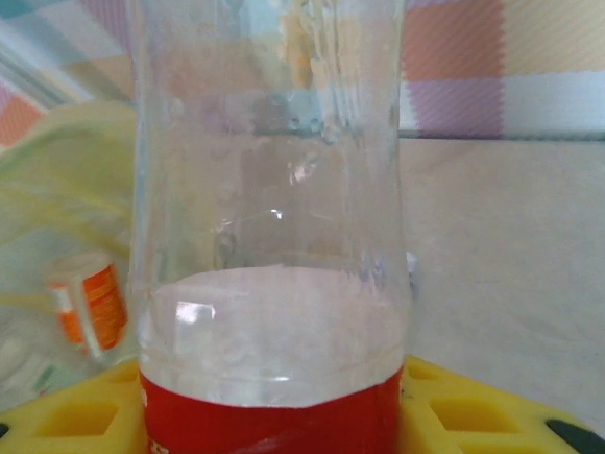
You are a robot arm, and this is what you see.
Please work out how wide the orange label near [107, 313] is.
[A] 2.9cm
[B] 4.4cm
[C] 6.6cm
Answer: [A] 2.9cm
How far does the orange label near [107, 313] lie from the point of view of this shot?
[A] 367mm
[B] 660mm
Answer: [A] 367mm
